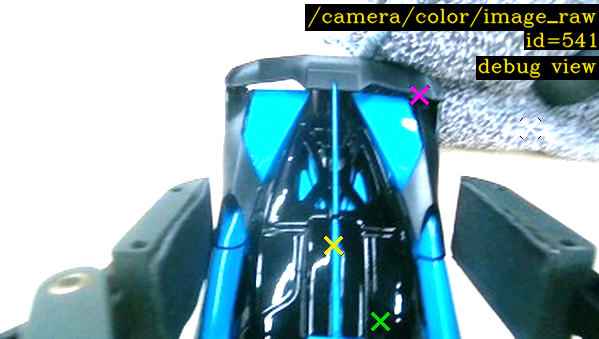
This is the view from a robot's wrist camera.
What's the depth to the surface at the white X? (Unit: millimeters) 134 mm
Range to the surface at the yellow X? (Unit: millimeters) 83 mm
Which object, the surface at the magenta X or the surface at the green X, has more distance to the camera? The surface at the magenta X
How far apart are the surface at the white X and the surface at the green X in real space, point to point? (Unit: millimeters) 100 mm
